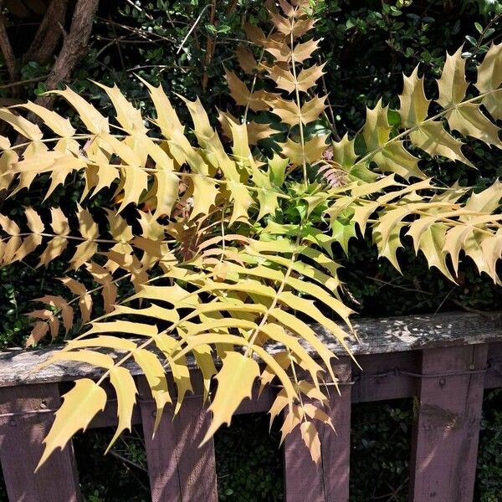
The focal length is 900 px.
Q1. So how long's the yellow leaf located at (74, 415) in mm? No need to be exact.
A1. 122

